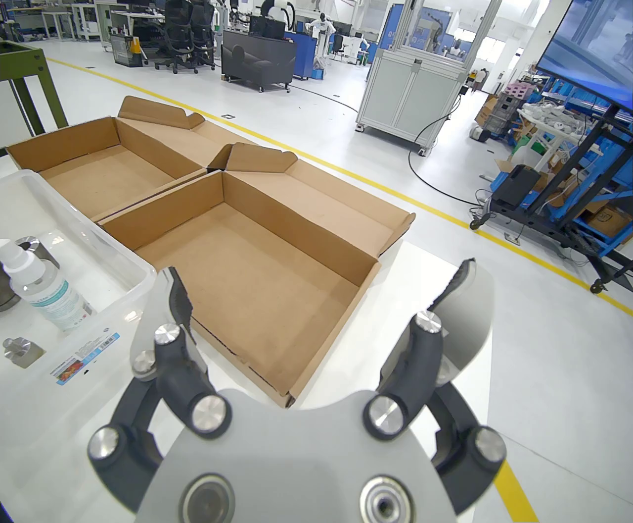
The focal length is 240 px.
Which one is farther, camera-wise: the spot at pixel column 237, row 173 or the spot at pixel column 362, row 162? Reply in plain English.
Between the spot at pixel column 237, row 173 and the spot at pixel column 362, row 162, the more distant from the lens is the spot at pixel column 362, row 162.

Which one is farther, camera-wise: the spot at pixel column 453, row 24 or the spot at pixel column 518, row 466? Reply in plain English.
Between the spot at pixel column 453, row 24 and the spot at pixel column 518, row 466, the more distant from the lens is the spot at pixel column 453, row 24.

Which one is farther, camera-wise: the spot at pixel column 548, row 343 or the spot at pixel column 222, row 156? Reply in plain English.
Between the spot at pixel column 548, row 343 and the spot at pixel column 222, row 156, the more distant from the lens is the spot at pixel column 548, row 343.

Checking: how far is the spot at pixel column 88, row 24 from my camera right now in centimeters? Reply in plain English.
Judging by eye, the spot at pixel column 88, row 24 is 405.2 cm from the camera.

